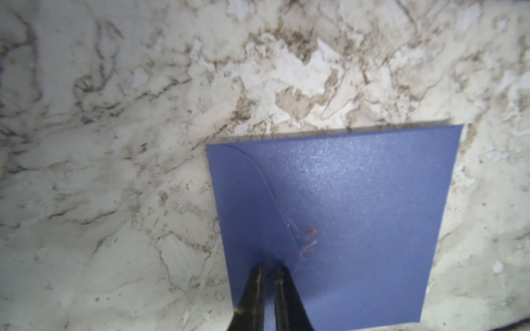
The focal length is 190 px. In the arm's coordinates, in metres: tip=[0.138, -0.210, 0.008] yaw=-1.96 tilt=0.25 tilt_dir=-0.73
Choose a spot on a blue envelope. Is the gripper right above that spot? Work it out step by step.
Blue envelope: at (330, 206)
Going straight down, the gripper lands at: (267, 273)
Gap right in the image ≈ 0.030 m
Gap up in the image ≈ 0.034 m
Image right, in the arm's axes = (cos(yaw), sin(yaw)) = (cos(-1.96), sin(-1.96)) = (-0.379, -0.925)
Image up, in the arm's axes = (-sin(yaw), cos(yaw)) = (0.925, -0.379)
Move = gap right · image right + gap up · image up = 0.030 · (-0.379, -0.925) + 0.034 · (0.925, -0.379) = (0.020, -0.041) m
New position = tip + move = (0.138, -0.210) + (0.020, -0.041) = (0.158, -0.251) m
Length of the move = √(0.020² + (-0.041)²) = 0.046 m
Lined up (within 0.02 m)? 0.046 ≥ 0.02, so no
